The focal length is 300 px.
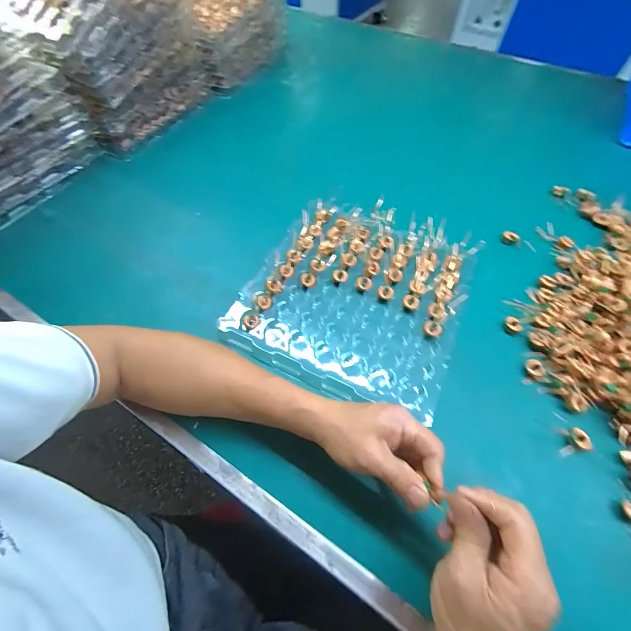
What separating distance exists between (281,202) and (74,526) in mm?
777

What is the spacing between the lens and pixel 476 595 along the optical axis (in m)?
0.200

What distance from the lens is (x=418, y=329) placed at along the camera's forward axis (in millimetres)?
407

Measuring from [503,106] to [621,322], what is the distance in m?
0.756

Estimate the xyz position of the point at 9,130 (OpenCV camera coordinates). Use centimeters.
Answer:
(-48.5, -29.3, 48.0)

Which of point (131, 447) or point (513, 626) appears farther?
point (131, 447)

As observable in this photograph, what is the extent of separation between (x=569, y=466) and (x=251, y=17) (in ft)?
3.363

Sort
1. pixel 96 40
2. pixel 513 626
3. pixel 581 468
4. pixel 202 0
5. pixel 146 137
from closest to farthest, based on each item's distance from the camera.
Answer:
pixel 513 626 → pixel 581 468 → pixel 96 40 → pixel 146 137 → pixel 202 0

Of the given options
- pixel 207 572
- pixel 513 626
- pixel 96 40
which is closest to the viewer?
pixel 513 626

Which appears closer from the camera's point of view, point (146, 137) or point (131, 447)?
point (146, 137)

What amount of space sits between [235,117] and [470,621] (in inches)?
36.17

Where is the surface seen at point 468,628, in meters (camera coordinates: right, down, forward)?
(0.099, 0.204, 0.197)

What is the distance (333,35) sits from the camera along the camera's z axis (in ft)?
2.914

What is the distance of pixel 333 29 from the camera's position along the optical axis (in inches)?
35.06

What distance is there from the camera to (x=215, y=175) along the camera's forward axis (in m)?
0.728

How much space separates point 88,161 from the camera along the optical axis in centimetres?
58.4

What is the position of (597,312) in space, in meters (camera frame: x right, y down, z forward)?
(0.380, -0.003, 0.407)

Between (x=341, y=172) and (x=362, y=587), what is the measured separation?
2.900ft

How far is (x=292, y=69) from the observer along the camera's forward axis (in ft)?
2.633

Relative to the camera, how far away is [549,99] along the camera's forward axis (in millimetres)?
772

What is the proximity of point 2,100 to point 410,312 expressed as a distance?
26.51 inches

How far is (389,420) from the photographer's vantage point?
0.278m

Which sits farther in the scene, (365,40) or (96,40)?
(365,40)
